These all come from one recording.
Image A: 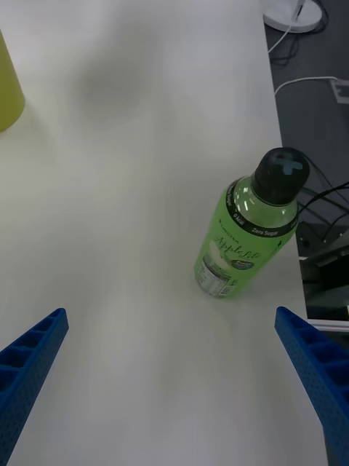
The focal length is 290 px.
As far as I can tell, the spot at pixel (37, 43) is 56cm from the camera.
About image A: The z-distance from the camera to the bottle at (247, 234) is 21cm.
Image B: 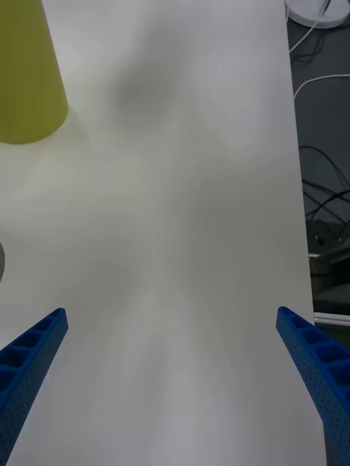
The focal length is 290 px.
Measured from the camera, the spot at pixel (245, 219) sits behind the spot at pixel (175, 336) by 8cm.
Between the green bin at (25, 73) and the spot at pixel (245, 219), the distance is 39cm.
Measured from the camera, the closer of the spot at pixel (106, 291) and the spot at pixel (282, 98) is the spot at pixel (106, 291).
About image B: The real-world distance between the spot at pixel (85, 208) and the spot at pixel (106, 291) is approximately 14cm.
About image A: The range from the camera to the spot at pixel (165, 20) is 63cm.
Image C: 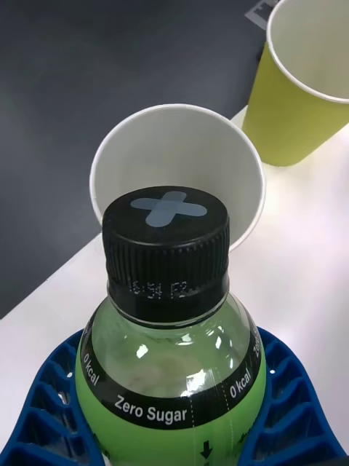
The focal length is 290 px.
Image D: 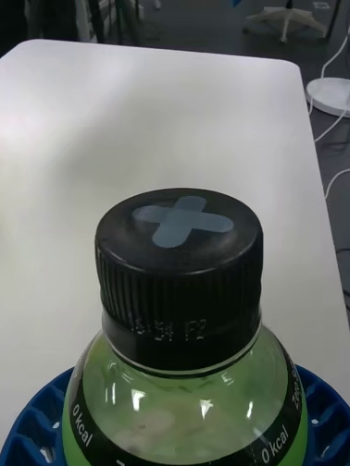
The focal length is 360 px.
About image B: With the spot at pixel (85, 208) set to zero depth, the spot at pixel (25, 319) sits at -8cm.
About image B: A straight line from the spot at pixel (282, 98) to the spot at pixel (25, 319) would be 61cm long.
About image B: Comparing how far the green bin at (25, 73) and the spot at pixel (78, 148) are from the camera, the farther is the spot at pixel (78, 148).
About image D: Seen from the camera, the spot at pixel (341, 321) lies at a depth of 34cm.
